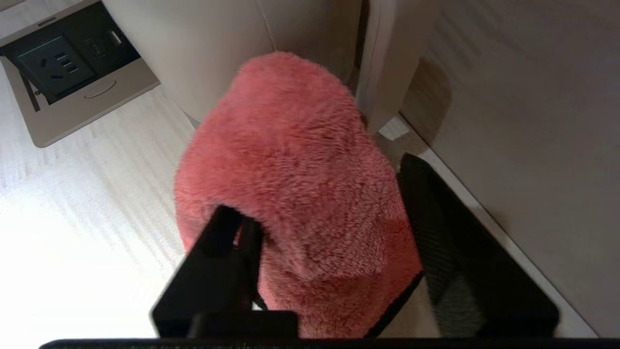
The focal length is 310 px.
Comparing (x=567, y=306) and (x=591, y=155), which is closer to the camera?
(x=591, y=155)

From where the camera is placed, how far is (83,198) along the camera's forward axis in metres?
0.26

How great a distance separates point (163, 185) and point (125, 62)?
14.5 centimetres

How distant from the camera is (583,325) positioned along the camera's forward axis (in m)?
0.21

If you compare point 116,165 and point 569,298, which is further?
point 116,165

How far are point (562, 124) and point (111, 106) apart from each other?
34.4 cm

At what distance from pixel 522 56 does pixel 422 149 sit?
0.12 meters

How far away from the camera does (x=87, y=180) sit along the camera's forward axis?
26.8cm

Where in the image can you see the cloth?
[300,180]

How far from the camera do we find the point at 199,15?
0.14 meters

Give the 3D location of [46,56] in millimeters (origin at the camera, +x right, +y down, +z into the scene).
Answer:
(-249, -112, 290)

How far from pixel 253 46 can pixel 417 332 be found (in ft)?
0.69

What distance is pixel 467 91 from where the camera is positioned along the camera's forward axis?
179 mm

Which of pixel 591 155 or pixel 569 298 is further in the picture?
pixel 569 298

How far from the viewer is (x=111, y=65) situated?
307 millimetres

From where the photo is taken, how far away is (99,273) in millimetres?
239

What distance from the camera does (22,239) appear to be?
0.25 metres

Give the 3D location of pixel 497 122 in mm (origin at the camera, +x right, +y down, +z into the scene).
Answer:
(105, -30, 174)
